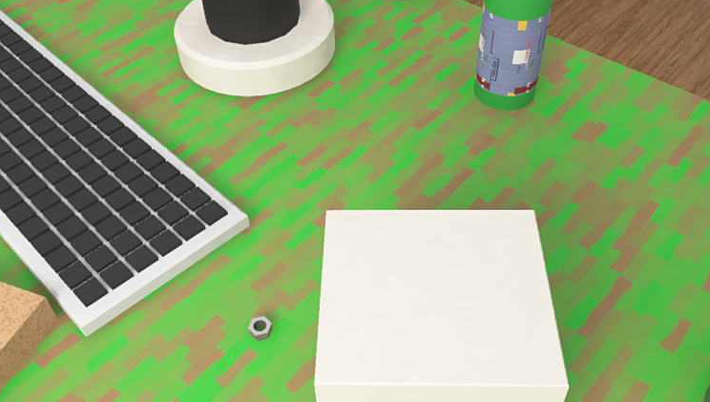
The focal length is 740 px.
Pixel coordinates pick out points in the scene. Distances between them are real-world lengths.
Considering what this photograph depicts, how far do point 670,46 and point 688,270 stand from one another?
74.29 inches

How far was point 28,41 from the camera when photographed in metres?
0.664

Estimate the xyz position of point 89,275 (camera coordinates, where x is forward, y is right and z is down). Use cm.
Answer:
(47.2, -17.1, 4.8)

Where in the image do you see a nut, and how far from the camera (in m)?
[258, 324], 0.459 m

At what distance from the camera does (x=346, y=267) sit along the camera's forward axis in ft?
1.198

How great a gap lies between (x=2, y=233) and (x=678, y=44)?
6.890ft

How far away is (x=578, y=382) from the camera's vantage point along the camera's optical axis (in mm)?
428

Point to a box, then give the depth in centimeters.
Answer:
[436, 324], 34.1 centimeters

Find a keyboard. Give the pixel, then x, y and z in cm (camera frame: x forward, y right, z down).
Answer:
(69, 172), at (53.9, -21.0, -2.1)

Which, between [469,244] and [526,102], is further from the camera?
[526,102]

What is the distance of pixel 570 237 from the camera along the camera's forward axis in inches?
19.85

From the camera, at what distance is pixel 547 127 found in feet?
1.913

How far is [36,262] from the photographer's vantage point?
485 mm

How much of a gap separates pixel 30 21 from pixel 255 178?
32.8 cm

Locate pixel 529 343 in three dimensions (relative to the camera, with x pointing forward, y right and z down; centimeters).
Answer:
(33.2, 7.9, 6.4)

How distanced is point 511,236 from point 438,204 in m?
0.155

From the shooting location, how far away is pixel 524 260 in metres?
0.365

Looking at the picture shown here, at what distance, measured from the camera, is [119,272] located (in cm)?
47.3
